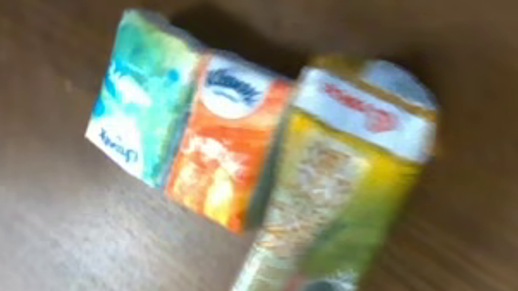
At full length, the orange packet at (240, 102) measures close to 7.4 centimeters.
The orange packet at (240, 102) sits 24.1 centimeters from the camera.
